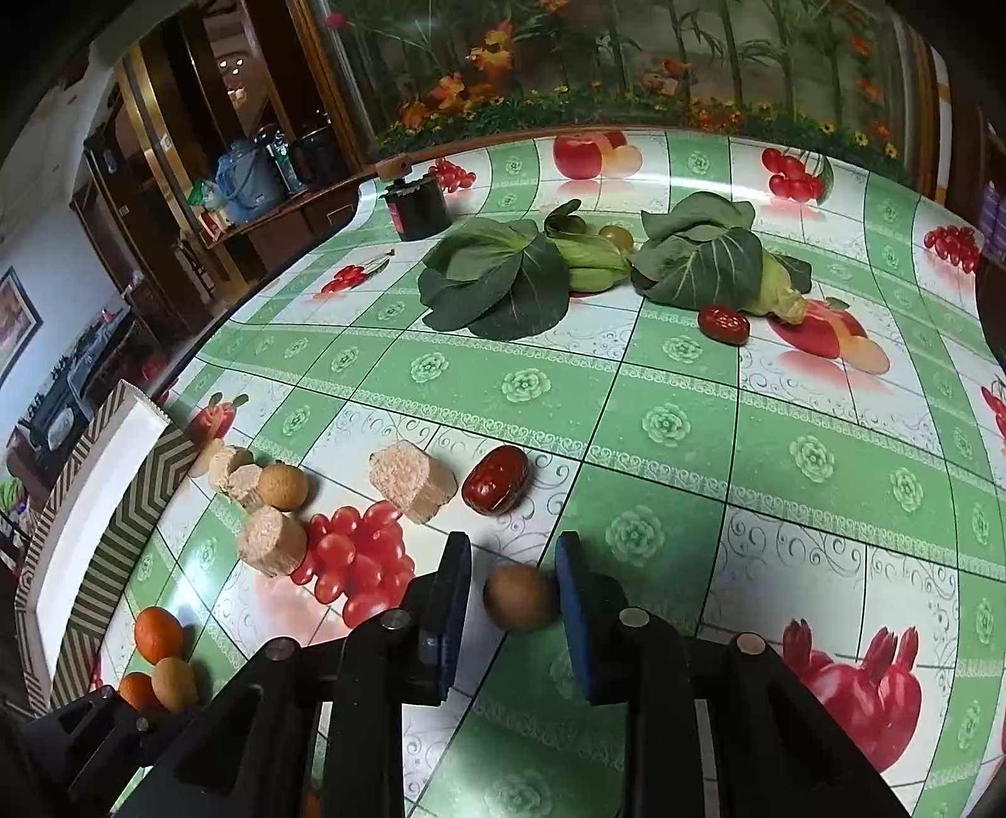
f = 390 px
Which would a tape measure from the camera show a bigger reading for, the black cup or the small brown round fruit at (519,595)?
=> the black cup
If two balls were rolled at equal speed straight from the camera, one to the black cup and one to the small brown round fruit at (519,595), which object would be hit first, the black cup or the small brown round fruit at (519,595)?
=> the small brown round fruit
